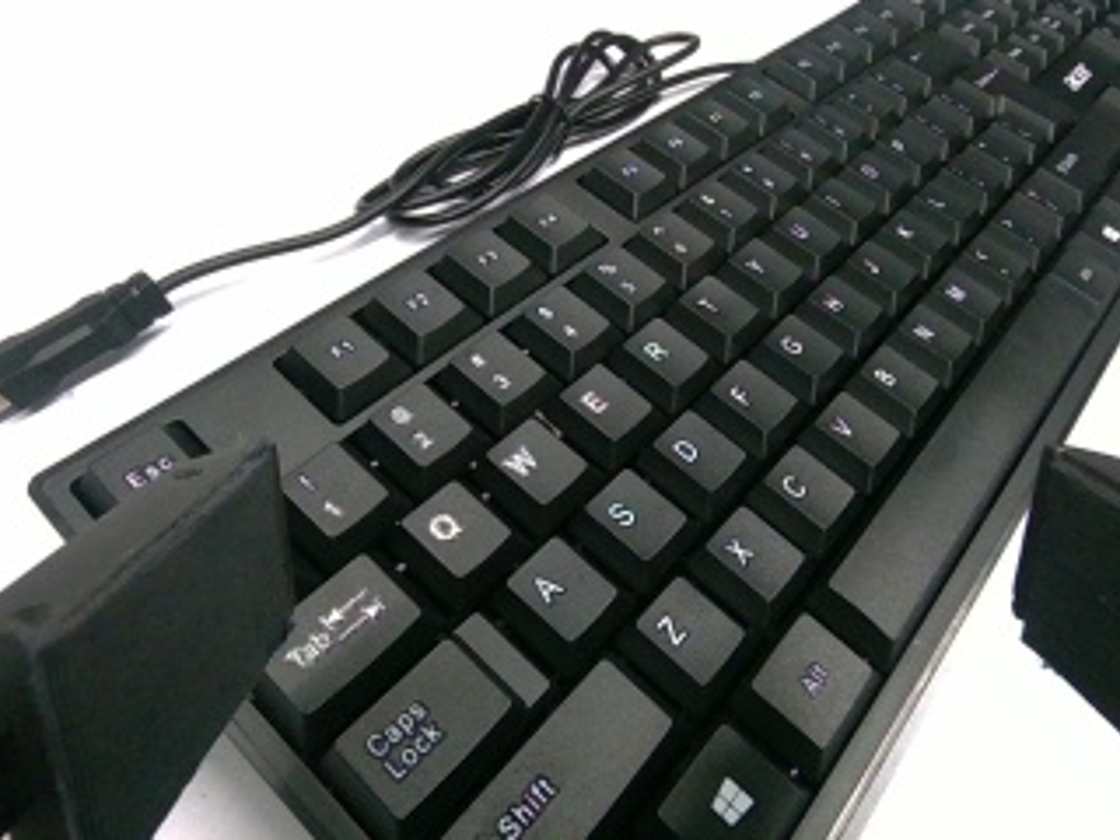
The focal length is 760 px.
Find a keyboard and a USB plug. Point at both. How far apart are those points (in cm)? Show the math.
Keyboard: at (663, 425), depth ≈ 14.7 cm
USB plug: at (29, 365), depth ≈ 14.4 cm
Difference in the image plane ≈ 12.2 cm
Depth difference = 14.7 − 14.4 = 0.3 cm
Distance = √(difference in the image plane² + depth difference²) = √(12.2² + 0.3²) = 12.2 cm
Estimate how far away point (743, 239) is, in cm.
18.3
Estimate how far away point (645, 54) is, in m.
0.249
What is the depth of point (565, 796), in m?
0.104
